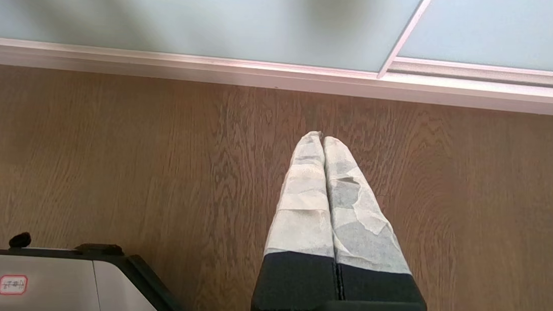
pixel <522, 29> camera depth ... 47 cm
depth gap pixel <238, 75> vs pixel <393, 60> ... 11 cm
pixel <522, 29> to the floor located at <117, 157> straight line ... 76 cm
